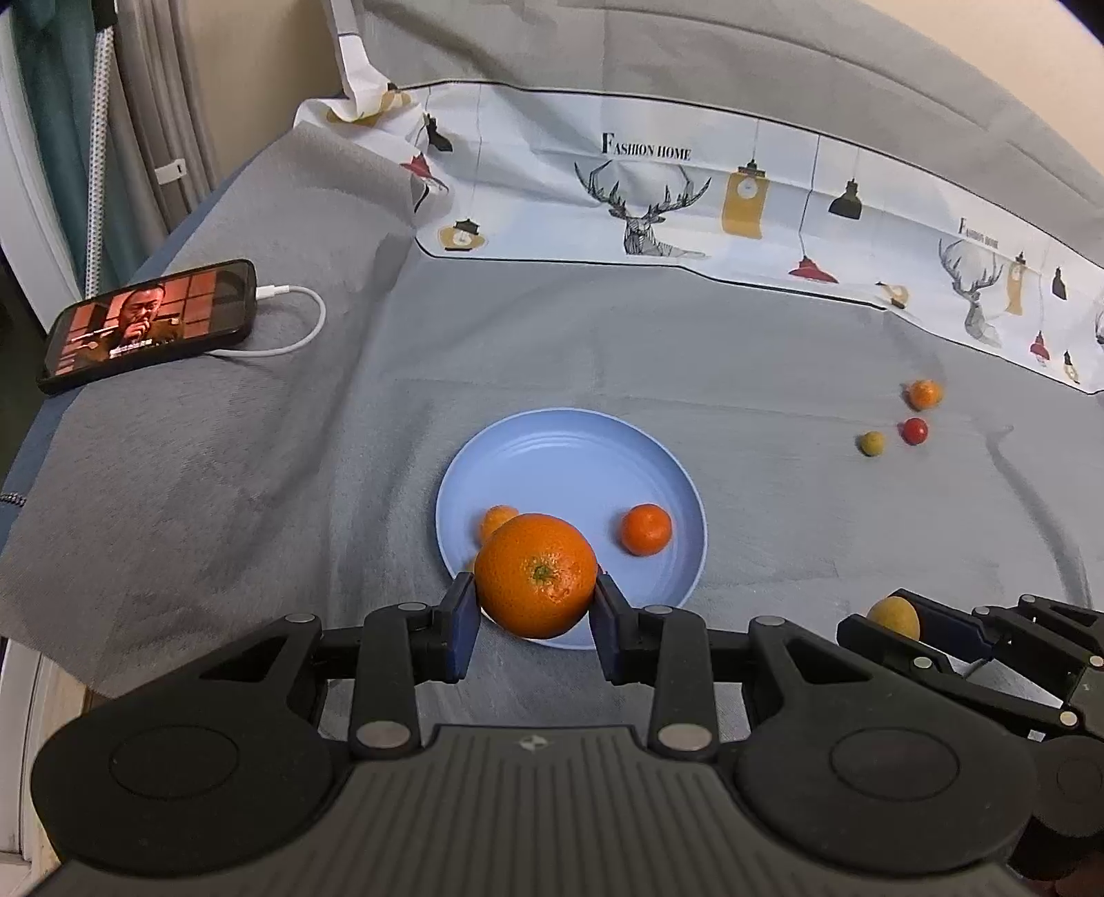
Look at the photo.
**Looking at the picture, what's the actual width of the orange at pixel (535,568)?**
Approximately 0.033 m.

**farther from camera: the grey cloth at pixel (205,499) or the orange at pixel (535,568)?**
The grey cloth.

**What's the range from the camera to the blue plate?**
Approximately 0.399 m.

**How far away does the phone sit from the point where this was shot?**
Approximately 0.249 m.

